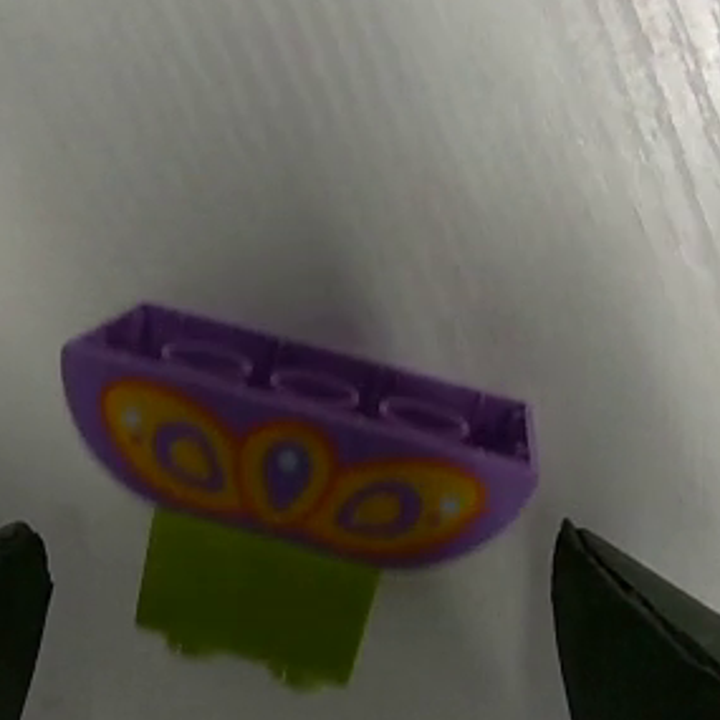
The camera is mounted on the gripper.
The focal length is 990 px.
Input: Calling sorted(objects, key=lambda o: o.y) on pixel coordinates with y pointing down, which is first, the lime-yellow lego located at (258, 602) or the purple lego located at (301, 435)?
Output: The purple lego.
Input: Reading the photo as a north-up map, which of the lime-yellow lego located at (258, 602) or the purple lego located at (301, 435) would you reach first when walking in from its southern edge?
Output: The lime-yellow lego.
